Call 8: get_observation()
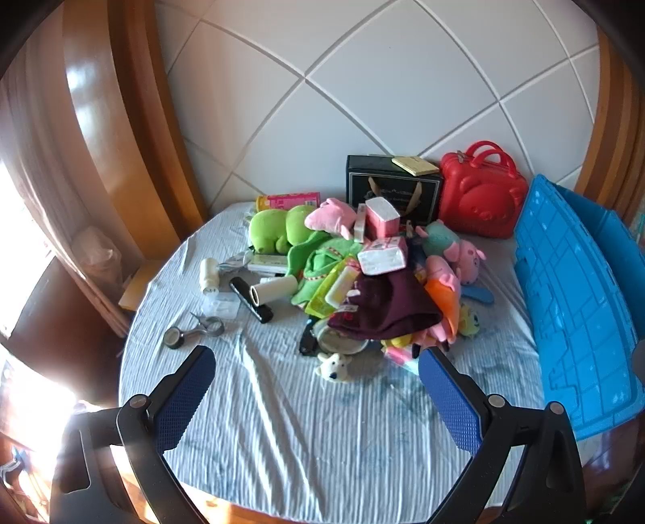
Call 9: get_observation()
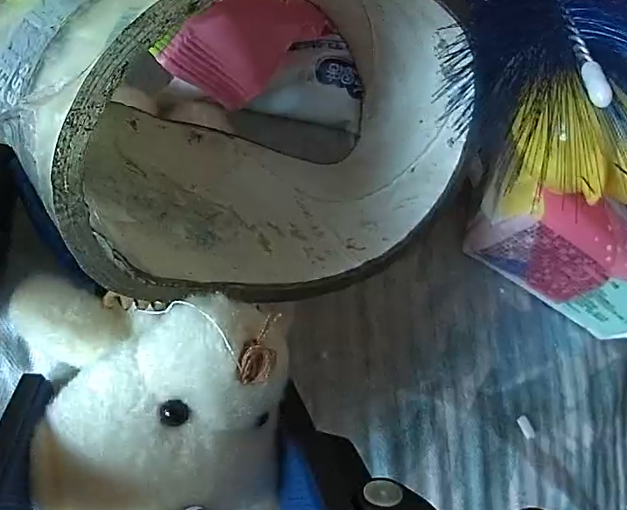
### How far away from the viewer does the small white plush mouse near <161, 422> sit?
93 millimeters

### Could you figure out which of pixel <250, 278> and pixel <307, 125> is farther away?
pixel <307, 125>

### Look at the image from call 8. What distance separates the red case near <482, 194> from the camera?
602 millimeters

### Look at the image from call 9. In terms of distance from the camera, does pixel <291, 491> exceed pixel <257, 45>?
no

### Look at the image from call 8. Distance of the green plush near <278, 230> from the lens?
650 millimeters

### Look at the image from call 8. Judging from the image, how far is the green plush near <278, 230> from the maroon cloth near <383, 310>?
361 millimeters

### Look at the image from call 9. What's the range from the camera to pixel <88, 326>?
103 millimeters

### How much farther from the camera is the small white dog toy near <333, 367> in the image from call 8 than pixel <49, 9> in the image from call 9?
361 millimeters

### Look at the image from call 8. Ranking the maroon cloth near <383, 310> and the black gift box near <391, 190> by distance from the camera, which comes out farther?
the black gift box

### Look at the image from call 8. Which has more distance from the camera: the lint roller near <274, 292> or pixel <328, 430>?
the lint roller near <274, 292>

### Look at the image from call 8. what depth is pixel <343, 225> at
589 millimeters

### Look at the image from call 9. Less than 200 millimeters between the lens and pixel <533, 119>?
yes

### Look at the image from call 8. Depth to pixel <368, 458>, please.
336 millimeters

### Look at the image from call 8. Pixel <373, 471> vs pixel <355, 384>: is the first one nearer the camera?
yes

